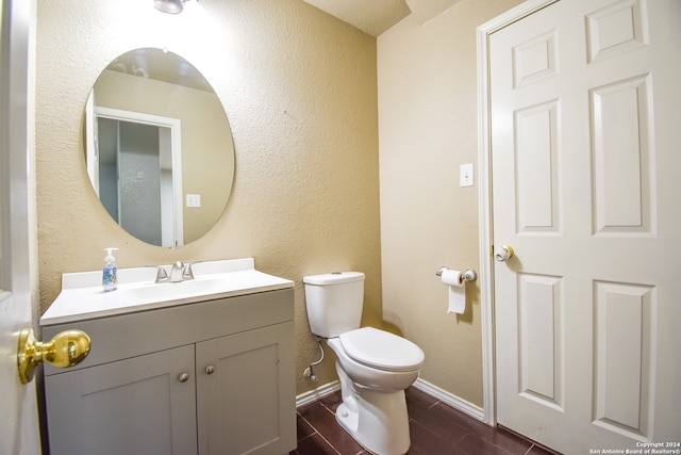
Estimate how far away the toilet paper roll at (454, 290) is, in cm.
159.8
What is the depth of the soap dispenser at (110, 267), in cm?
115.4
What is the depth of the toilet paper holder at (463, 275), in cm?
157.1
